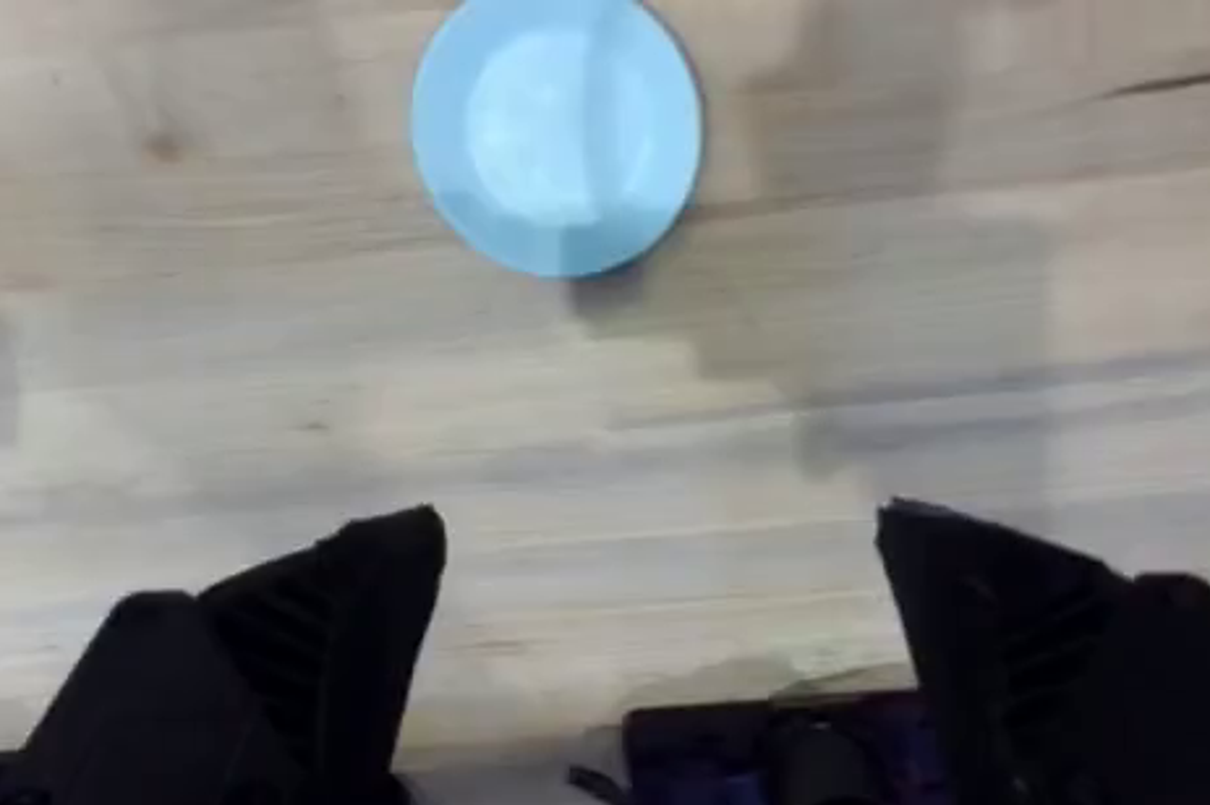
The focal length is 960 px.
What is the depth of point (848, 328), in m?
0.412
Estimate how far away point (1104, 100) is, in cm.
37.5
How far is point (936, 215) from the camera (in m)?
0.393
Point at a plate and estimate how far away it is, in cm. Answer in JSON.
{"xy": [552, 95], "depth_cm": 37.4}
